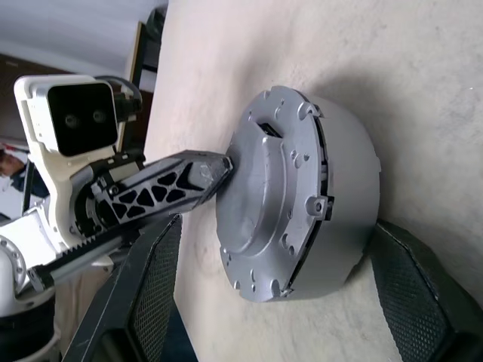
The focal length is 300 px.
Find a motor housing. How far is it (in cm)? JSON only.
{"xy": [349, 197], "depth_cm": 8.4}
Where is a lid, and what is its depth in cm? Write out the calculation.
Location: (260, 188)
Opposite edges: (271, 89), (271, 298)
Apparent size = 298 - 89 = 209 px
Real size: about 7.7 cm
Distance = focal length * real size / apparent size = 300 * 7.7 / 209 = 11.1 cm
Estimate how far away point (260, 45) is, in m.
0.209
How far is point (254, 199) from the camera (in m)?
0.108
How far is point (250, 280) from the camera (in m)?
0.115
